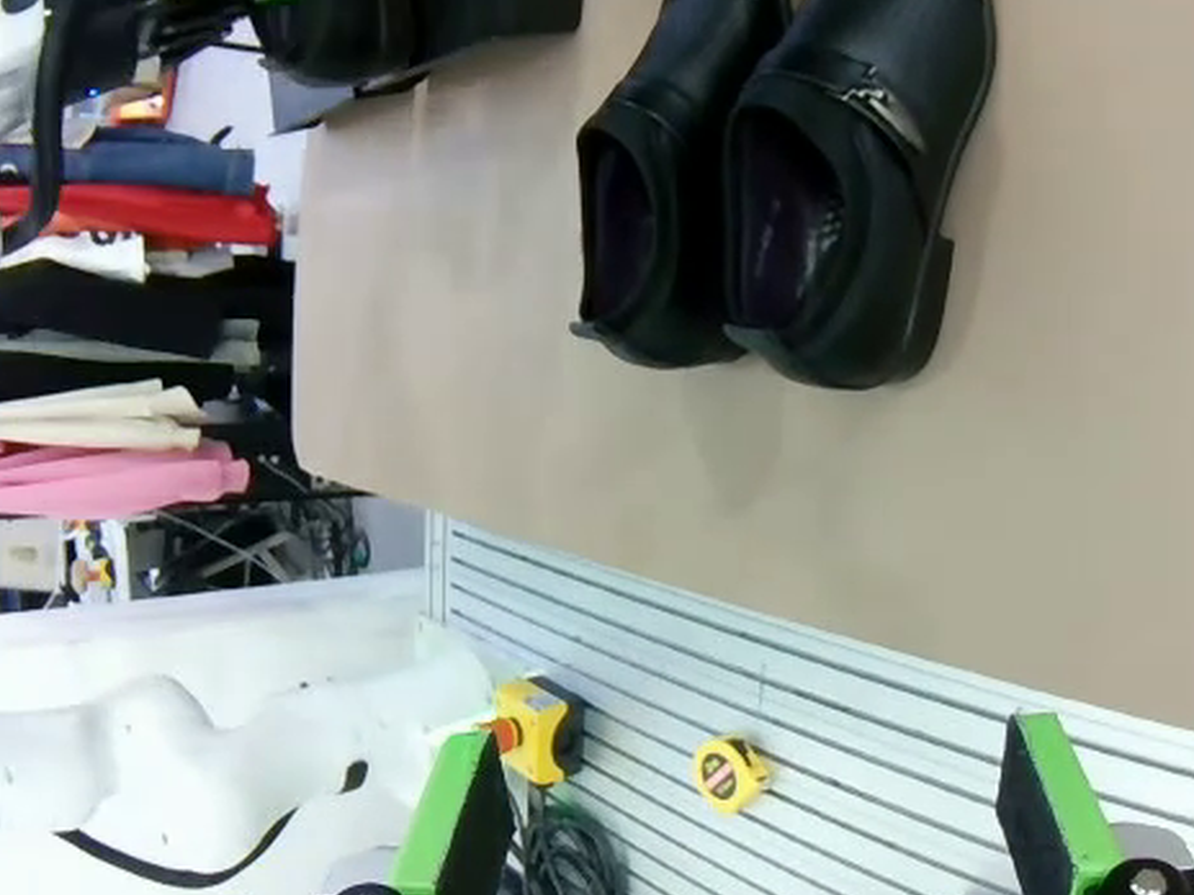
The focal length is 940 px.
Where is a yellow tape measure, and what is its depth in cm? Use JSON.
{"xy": [729, 772], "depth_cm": 71.5}
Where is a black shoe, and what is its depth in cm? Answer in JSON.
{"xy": [855, 117], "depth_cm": 36.2}
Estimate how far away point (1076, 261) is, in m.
0.382
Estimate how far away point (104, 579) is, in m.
2.460
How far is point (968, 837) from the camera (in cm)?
58.9
